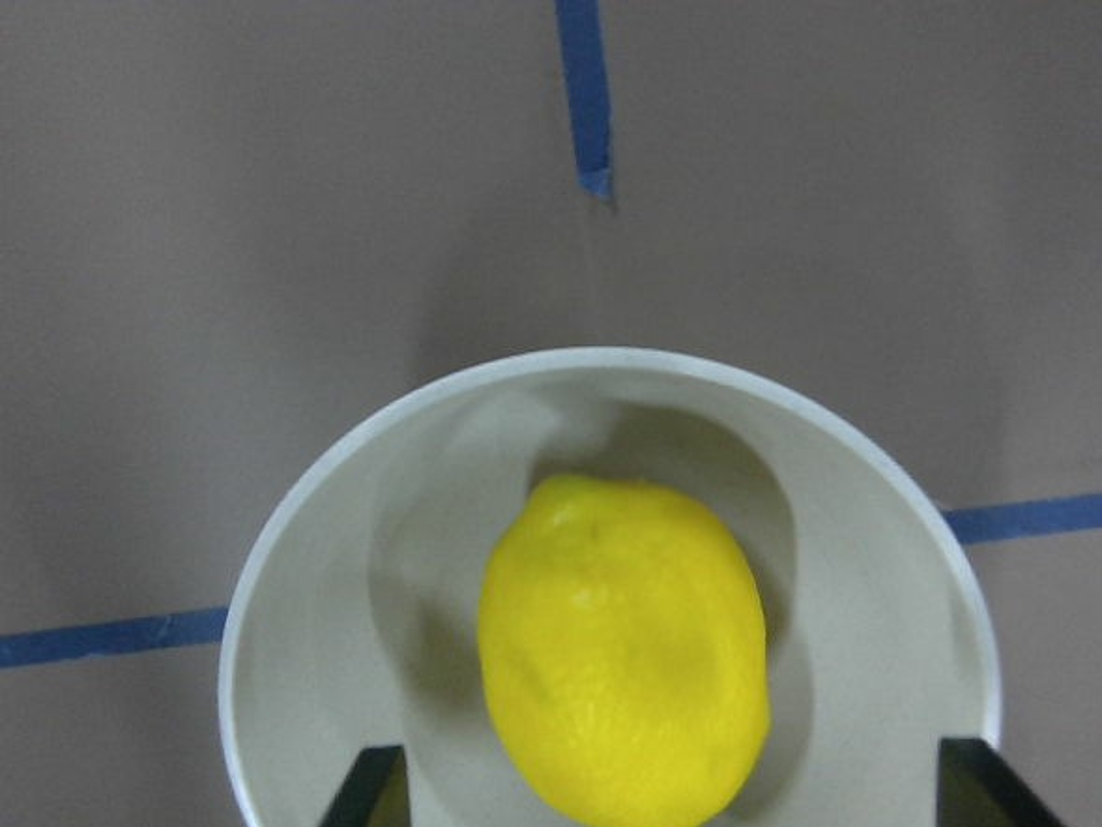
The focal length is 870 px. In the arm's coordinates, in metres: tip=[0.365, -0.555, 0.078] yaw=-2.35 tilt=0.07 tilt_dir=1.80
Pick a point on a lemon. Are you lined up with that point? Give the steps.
Lemon: at (622, 655)
Where the gripper would land: (662, 705)
Gap right in the picture ≈ -0.008 m
Gap up in the picture ≈ 0.010 m
Picture right, in the arm's axes = (cos(yaw), sin(yaw)) = (cos(-2.35), sin(-2.35)) = (-0.703, -0.711)
Picture up, in the arm's axes = (-sin(yaw), cos(yaw)) = (0.711, -0.703)
Move = gap right * picture right + gap up * picture up = -0.008 * (-0.703, -0.711) + 0.010 * (0.711, -0.703) = (0.013, -0.001) m
Goal = tip + move = (0.365, -0.555) + (0.013, -0.001) = (0.378, -0.556) m
Length of the move = sqrt(0.013^2 + (-0.001)^2) = 0.013 m
Lined up (within 0.02 m)? 0.013 < 0.02, so yes
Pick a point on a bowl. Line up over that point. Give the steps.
Bowl: at (302, 564)
Where the gripper would land: (662, 705)
Gap right in the picture ≈ -0.073 m
Gap up in the picture ≈ 0.034 m
Picture right, in the arm's axes = (cos(yaw), sin(yaw)) = (cos(-2.35), sin(-2.35)) = (-0.703, -0.711)
Picture up, in the arm's axes = (-sin(yaw), cos(yaw)) = (0.711, -0.703)
Move = gap right * picture right + gap up * picture up = -0.073 * (-0.703, -0.711) + 0.034 * (0.711, -0.703) = (0.075, 0.028) m
Goal = tip + move = (0.365, -0.555) + (0.075, 0.028) = (0.440, -0.527) m
Length of the move = sqrt(0.075^2 + 0.028^2) = 0.080 m
Lined up already (within 0.02 m)? 0.080 >= 0.02, so no
